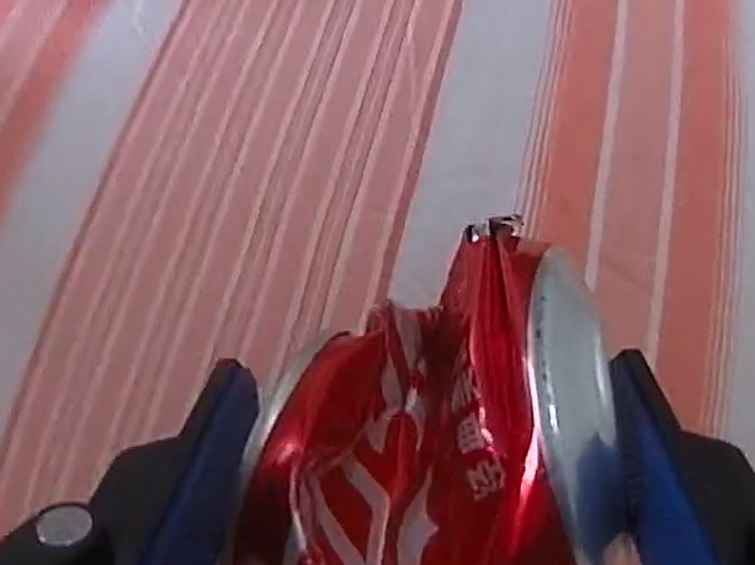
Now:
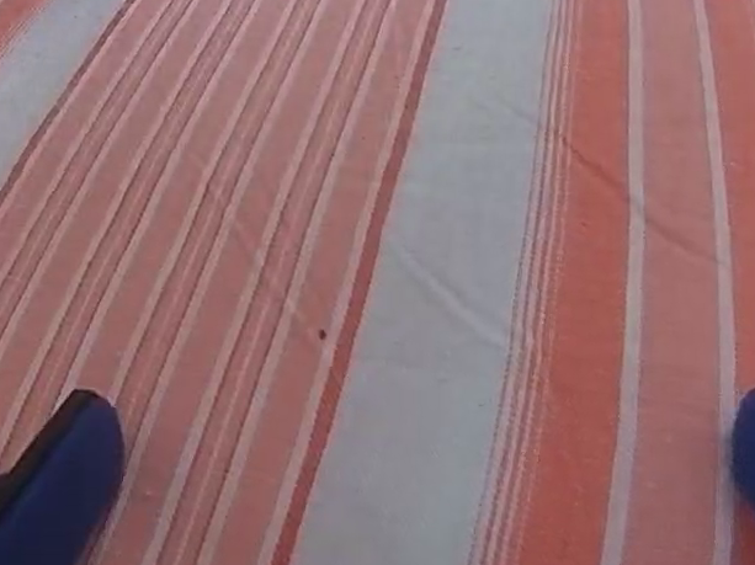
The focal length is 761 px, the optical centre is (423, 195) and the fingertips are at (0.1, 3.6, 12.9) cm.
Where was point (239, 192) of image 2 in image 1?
[284, 222]
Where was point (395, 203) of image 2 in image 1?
[405, 236]
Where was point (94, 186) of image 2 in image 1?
[167, 209]
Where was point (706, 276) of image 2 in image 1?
[641, 307]
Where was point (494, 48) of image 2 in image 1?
[494, 83]
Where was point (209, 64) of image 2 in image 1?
[253, 92]
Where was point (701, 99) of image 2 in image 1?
[665, 133]
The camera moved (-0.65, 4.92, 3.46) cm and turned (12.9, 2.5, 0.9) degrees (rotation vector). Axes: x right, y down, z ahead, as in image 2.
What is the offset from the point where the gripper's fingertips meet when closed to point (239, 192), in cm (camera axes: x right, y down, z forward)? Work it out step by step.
In image 1: (284, 222)
Lens distortion: small
Without the rotation = (284, 222) rotated by (-12.9, -2.5, -0.9) degrees = (246, 402)
Disparity in y = 402 - 192 = 210 px
Pixels from centre = 402 - 195 = 207 px
Depth = (focal length × move down - pixels from centre × move ahead) / disparity = (761 × 4.92 - 207 × 3.46) / 210 = (3744.12 - 716.22) / 210 = 3027.9 / 210 = 14.4 cm
Right of the camera = (x - centre x) × depth / focal length = (239 - 423) × 14.4 / 761 = -3.5 cm
Down from the camera = (y - centre y) × depth / focal length = (192 - 195) × 14.4 / 761 = -0.1 cm
From the fingertips = (right, down, depth) - fingertips = (-3.5, -0.1, 14.4) - (0.1, 3.6, 12.9) = (-3.6, -3.7, 1.5) cm
If I closed now, would that point be between the fingertips? no
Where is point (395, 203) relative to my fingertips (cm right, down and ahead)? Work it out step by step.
In image 1: (405, 236)
Lens distortion: small
Without the rotation = (405, 236) rotated by (-12.9, -2.5, -0.9) degrees = (372, 414)
Disparity in y = 414 - 203 = 211 px
Pixels from centre = 414 - 195 = 219 px
Depth = (focal length × move down - pixels from centre × move ahead) / disparity = (761 × 4.92 - 219 × 3.46) / 211 = (3744.12 - 757.74) / 211 = 2986.38 / 211 = 14.2 cm
Right of the camera = (x - centre x) × depth / focal length = (395 - 423) × 14.2 / 761 = -0.5 cm
Down from the camera = (y - centre y) × depth / focal length = (203 - 195) × 14.2 / 761 = 0.1 cm
From the fingertips = (right, down, depth) - fingertips = (-0.5, 0.1, 14.2) - (0.1, 3.6, 12.9) = (-0.6, -3.5, 1.3) cm
If I closed now, would that point be between the fingertips? no
